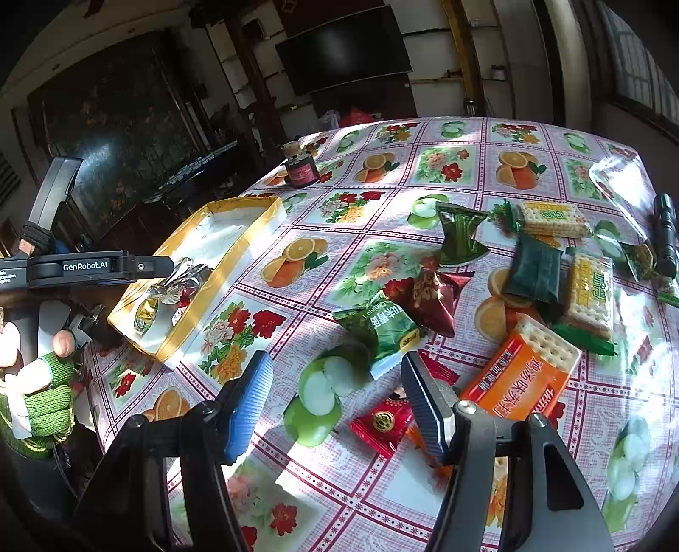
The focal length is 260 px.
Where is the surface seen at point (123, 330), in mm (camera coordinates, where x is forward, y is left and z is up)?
(302, 331, -68)

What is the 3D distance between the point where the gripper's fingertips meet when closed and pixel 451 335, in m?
0.08

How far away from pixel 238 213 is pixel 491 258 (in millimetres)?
404

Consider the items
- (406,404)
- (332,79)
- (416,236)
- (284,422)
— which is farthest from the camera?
(332,79)

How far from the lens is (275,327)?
24.0cm

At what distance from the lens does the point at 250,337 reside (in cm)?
24.0

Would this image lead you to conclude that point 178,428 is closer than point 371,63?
Yes

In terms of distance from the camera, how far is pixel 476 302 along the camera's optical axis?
193 mm

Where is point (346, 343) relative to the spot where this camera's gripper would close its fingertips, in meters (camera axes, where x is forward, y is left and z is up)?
(0.075, -0.007, -0.008)

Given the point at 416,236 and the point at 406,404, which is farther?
the point at 416,236

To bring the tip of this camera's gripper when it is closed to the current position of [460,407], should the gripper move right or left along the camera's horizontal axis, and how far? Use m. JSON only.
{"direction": "right", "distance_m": 0.040}

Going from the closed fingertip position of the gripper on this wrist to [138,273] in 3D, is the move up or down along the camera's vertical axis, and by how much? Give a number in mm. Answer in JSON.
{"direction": "up", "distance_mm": 47}

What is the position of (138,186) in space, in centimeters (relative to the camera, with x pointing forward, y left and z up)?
(215.7, 223.8, 113.9)

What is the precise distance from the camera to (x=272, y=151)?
5.138 feet

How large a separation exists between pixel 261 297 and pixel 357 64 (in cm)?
242.0

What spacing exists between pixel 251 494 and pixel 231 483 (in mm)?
19

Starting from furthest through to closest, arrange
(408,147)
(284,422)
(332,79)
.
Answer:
(332,79) > (408,147) > (284,422)

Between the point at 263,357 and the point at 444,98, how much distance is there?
8.032 ft

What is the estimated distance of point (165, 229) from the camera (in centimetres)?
247.2

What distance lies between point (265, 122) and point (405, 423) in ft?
5.99

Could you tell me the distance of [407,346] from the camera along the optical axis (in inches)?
7.02

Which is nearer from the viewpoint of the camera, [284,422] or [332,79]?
[284,422]

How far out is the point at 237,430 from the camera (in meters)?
0.07

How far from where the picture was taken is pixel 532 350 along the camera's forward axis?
0.427 ft

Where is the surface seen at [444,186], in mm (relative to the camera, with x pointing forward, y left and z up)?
(331, -153, 144)

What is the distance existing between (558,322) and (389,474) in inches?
6.28

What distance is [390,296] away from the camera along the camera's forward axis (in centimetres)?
22.6
